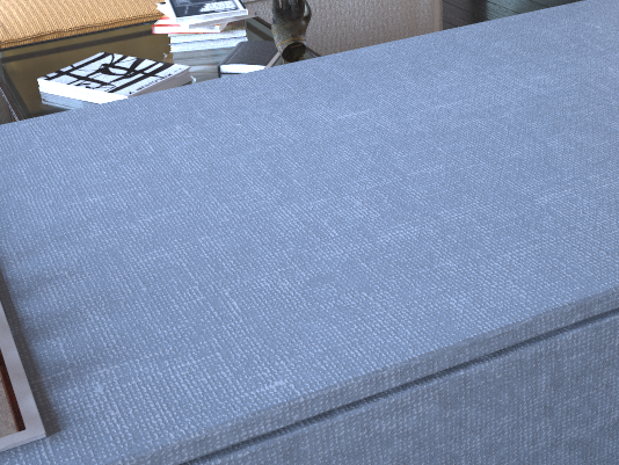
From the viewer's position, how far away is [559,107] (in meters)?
1.04

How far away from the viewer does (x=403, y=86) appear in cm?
113

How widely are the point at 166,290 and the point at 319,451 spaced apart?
0.18 metres

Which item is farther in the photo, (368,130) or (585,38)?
(585,38)

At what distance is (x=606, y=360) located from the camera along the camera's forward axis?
0.75 metres

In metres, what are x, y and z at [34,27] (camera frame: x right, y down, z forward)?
(-0.86, -0.64, 3.19)

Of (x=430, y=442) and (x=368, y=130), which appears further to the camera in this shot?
(x=368, y=130)

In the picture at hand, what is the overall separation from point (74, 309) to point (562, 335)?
0.35 meters

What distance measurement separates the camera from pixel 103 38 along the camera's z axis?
2.89 metres

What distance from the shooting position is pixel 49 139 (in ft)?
3.50

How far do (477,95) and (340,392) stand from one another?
516 mm

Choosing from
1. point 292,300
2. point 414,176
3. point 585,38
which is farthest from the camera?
point 585,38

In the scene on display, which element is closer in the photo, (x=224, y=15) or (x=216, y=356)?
(x=216, y=356)

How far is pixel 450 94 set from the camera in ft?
3.58

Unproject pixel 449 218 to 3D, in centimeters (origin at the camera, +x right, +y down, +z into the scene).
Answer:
(11, -1, 84)

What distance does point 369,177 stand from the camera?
924 mm

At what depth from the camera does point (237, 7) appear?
2.72 meters

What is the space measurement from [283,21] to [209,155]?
149 centimetres

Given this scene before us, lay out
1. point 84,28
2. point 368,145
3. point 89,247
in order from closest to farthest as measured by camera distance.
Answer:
point 89,247 → point 368,145 → point 84,28

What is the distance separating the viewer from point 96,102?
2.42m

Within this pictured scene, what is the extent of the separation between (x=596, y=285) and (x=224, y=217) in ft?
1.04

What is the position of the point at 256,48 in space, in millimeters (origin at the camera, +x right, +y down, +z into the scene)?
(-135, -473, 2616)

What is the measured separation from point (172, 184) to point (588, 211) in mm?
371
